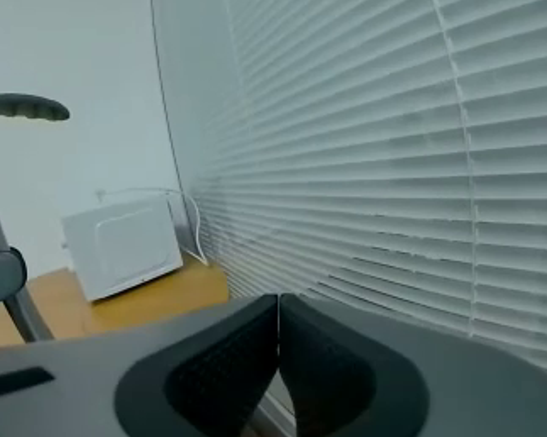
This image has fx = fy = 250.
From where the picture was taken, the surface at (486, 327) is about 7.7 inches away.
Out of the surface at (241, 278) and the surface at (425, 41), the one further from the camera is the surface at (241, 278).
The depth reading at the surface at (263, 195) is 17.5 inches.
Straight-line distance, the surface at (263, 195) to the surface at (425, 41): 13.2 inches.
